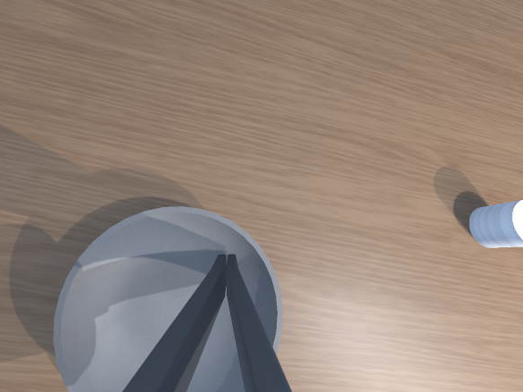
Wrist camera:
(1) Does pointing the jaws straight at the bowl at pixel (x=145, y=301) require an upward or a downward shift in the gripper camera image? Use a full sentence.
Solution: Seen from the hand camera, aiming at the bowl at pixel (x=145, y=301) calls for a shift down.
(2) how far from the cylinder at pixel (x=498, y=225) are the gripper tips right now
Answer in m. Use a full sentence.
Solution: The cylinder at pixel (x=498, y=225) lies roughly 0.187 m from the fingertips.
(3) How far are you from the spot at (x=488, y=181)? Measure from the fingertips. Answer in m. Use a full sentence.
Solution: The spot at (x=488, y=181) lies roughly 0.220 m from the fingertips.
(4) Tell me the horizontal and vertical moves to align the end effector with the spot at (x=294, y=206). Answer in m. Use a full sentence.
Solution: Before approaching the spot at (x=294, y=206), the arm must first move 0.043 m to the right and 0.027 m up.
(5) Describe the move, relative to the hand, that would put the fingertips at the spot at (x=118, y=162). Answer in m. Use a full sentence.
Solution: Measured from the fingertips in the gripper frame, the spot at (x=118, y=162) lies 0.068 m to the left, 0.057 m up and 0.026 m forward.
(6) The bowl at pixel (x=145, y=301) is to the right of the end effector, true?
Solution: no
